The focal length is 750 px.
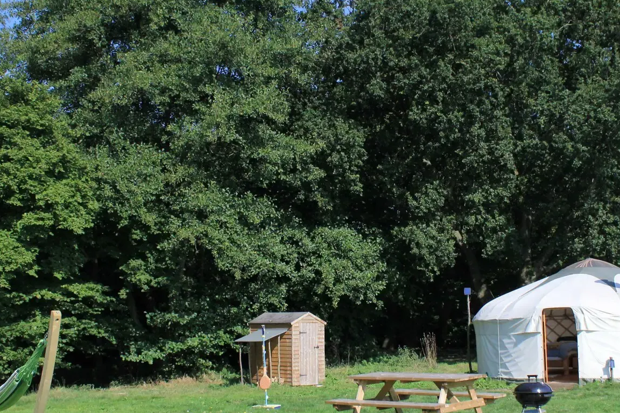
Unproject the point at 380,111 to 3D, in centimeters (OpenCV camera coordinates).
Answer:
(202, -274, 2157)

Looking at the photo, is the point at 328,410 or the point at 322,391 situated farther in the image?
the point at 322,391

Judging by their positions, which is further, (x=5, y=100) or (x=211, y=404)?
(x=5, y=100)

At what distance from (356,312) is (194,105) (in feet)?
27.4

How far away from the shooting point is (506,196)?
19.6m

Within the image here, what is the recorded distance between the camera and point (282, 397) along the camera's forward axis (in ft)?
45.7

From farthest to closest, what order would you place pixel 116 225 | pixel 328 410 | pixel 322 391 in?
1. pixel 116 225
2. pixel 322 391
3. pixel 328 410

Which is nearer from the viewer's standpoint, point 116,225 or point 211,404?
point 211,404

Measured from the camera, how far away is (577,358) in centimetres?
1551

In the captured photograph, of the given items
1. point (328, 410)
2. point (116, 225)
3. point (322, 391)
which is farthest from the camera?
point (116, 225)

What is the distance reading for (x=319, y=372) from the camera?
16.7 meters

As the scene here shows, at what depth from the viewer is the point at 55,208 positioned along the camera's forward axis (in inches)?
643

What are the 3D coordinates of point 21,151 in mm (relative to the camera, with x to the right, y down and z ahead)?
(-6116, -1159, 16138)

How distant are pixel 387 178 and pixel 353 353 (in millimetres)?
5537

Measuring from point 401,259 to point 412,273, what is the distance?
68 cm

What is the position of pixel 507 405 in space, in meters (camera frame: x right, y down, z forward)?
(3.04, 3.07, 11.61)

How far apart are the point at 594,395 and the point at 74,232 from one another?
37.2 ft

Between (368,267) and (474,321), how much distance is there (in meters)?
3.83

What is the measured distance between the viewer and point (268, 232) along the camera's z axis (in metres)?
18.9

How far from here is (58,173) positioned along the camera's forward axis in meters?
16.9

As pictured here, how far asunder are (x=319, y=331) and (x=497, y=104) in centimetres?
762

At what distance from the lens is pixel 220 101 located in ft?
58.4

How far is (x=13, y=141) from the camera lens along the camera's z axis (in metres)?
16.3
